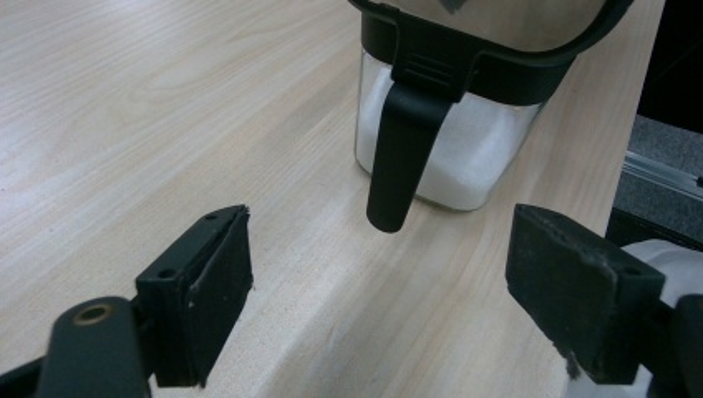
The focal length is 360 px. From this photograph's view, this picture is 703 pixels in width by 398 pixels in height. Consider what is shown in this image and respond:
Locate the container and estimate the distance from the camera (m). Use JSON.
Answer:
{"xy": [451, 100], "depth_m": 0.110}

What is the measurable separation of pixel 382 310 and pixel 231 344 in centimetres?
5.9

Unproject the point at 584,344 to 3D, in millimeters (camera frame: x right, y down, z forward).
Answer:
(46, 28, 70)

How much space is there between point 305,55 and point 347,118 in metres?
0.071

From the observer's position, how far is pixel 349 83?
9.22 inches

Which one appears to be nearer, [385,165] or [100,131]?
[385,165]

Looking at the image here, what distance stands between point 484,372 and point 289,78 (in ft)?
0.646

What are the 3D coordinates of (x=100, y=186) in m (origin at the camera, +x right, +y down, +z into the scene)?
(-0.123, -0.006, 0.175)

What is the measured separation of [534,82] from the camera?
114mm

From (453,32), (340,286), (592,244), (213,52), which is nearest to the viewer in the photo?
(592,244)

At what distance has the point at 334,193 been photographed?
18.0 cm

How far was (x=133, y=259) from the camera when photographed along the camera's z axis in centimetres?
15.3

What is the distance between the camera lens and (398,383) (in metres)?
0.130

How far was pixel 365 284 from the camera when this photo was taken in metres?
0.152

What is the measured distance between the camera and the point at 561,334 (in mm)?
77

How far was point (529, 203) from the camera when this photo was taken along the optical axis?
0.600ft

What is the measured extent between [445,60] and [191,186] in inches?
5.27

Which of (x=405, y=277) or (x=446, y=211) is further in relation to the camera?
(x=446, y=211)
